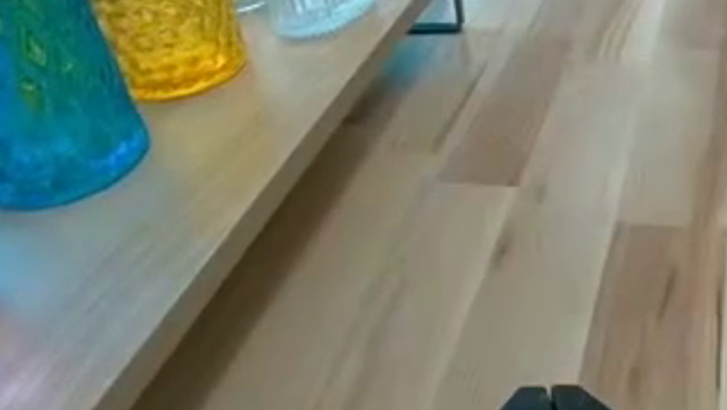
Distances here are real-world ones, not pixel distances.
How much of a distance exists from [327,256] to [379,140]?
8.8 centimetres

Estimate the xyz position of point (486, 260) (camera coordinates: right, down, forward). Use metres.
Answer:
(0.048, 0.022, 0.283)

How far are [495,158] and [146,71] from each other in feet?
0.503

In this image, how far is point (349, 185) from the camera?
1.131 ft

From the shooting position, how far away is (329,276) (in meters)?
0.296

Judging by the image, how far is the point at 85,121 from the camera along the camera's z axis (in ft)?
0.947

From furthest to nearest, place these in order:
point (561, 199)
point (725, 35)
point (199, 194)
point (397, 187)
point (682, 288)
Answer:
point (725, 35)
point (397, 187)
point (561, 199)
point (199, 194)
point (682, 288)

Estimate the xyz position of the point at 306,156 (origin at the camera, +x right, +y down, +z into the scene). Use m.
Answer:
(-0.021, -0.018, 0.302)

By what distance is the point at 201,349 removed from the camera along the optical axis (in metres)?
0.278

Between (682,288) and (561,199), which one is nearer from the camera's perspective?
(682,288)

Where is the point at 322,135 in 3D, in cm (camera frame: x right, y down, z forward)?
(-1.5, -2.8, 31.4)

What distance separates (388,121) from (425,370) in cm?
17.2

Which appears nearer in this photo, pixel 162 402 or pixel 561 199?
pixel 162 402

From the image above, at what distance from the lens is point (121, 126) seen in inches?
11.80

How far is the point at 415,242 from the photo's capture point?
30.2 cm

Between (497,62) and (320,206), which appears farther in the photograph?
(497,62)

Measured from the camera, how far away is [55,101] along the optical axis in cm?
28.2

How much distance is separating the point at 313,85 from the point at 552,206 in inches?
4.53

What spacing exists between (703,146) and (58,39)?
25.6cm

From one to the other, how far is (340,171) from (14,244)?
13.9cm

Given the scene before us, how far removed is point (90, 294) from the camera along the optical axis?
0.800ft

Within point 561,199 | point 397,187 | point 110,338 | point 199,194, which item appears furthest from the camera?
point 397,187

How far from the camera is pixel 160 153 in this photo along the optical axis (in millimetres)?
310
